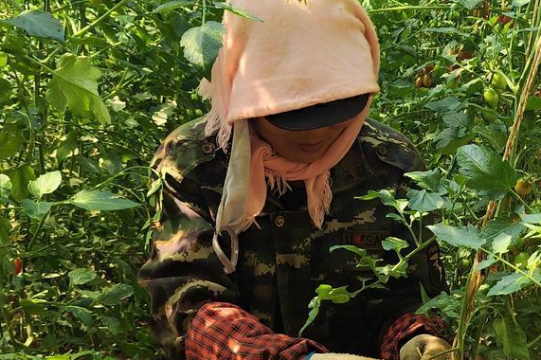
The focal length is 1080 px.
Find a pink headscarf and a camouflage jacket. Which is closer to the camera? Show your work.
Pink headscarf: pixel (285, 74), depth: about 159.5 cm
Camouflage jacket: pixel (287, 249), depth: about 179.4 cm
Depths: 159.5 < 179.4
Answer: pink headscarf
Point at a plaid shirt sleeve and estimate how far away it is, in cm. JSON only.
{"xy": [242, 355], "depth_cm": 159.7}
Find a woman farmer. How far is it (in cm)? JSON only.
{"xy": [287, 241], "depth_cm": 179.1}
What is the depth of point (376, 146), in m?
1.80
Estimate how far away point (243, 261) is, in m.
1.79
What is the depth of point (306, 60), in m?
1.60
